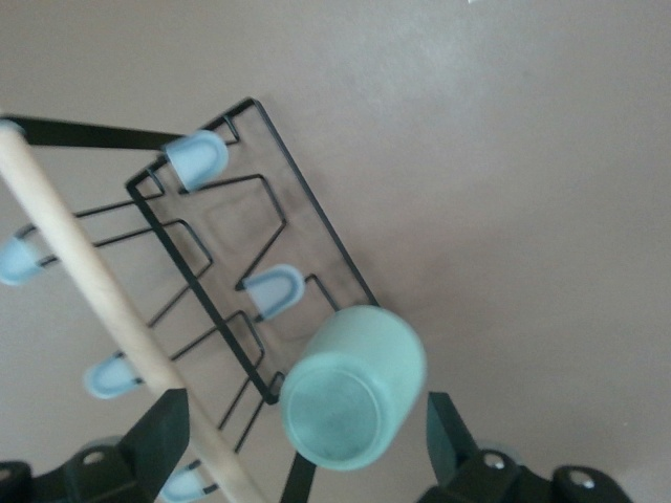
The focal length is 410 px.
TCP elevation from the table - 17.5 centimetres
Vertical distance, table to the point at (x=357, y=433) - 14.7 centimetres
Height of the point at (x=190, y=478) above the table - 15.8 centimetres
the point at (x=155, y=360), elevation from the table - 17.0 centimetres
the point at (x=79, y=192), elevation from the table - 0.0 centimetres
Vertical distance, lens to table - 31.8 centimetres
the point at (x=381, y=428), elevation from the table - 14.6 centimetres
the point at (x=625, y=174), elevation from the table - 0.0 centimetres
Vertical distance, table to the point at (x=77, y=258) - 17.4 centimetres
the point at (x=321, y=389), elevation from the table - 14.0 centimetres
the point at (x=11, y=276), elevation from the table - 15.4 centimetres
